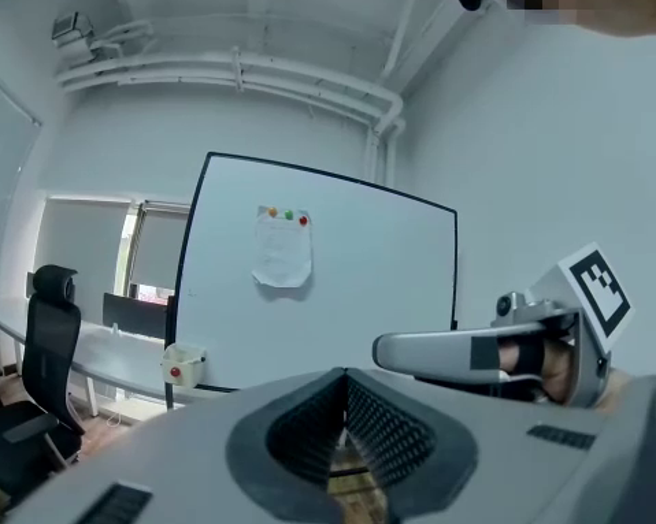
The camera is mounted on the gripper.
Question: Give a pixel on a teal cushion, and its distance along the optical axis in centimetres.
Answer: No teal cushion visible

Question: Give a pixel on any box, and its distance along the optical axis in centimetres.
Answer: (186, 363), 54.6 centimetres

